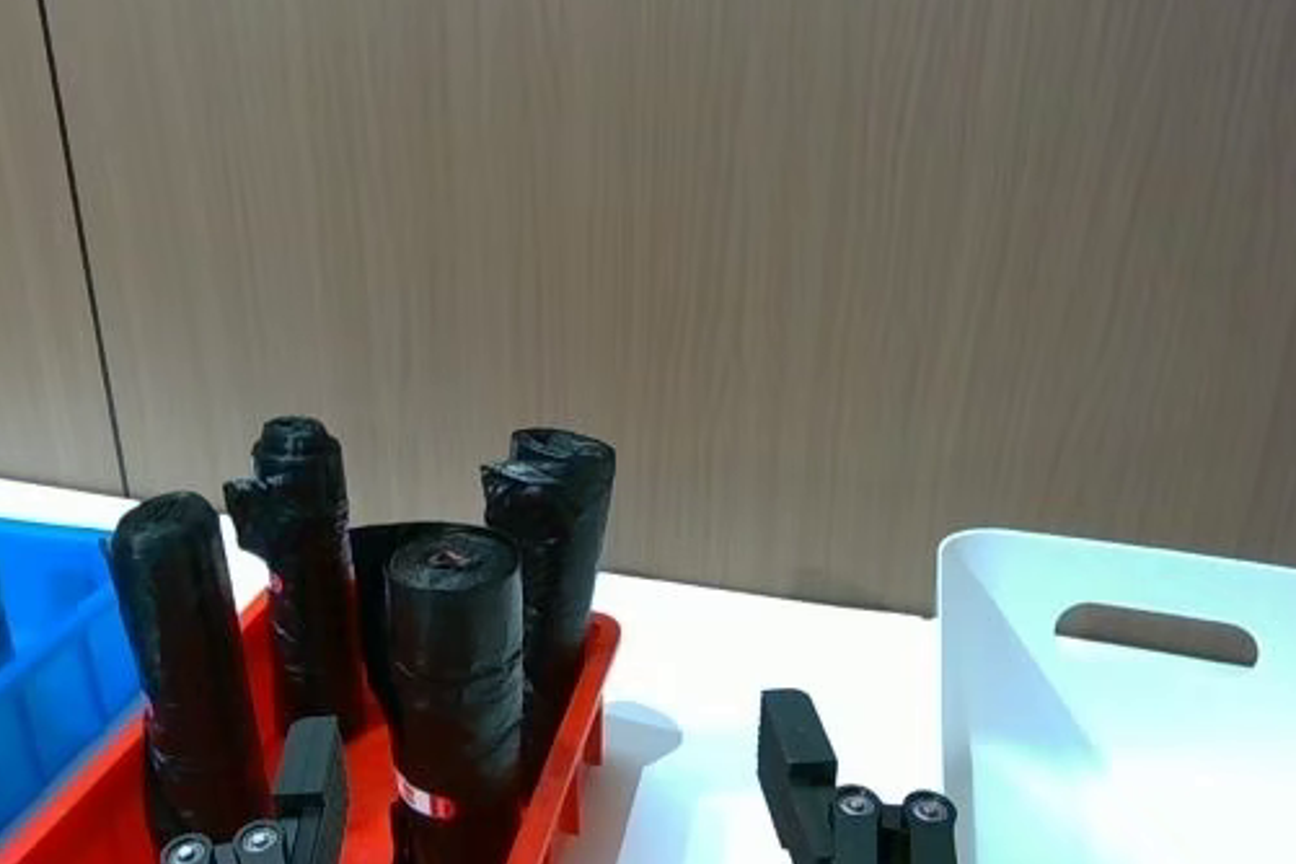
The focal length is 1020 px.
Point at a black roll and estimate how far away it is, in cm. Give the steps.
Position in the image: (203, 756)
Edge pixels: (139, 676), (241, 659)
Span in the image = √((241 - 139)² + (676 - 659)²) = 103 px
Physical span ≈ 3.7 cm
Depth = focal length · physical span / span in the image = 1020 · 3.7 / 103 = 36.6 cm
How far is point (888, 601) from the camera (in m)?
0.61
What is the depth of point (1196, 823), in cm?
43.5
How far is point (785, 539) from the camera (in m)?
0.61
